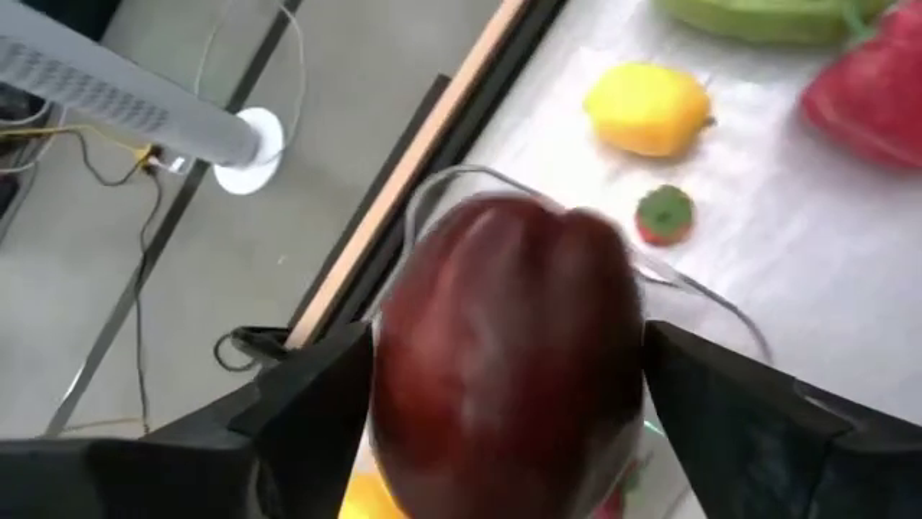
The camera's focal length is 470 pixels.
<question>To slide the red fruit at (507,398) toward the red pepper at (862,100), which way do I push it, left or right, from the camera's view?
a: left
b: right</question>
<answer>b</answer>
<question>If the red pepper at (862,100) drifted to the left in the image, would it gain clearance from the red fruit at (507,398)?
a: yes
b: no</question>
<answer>b</answer>
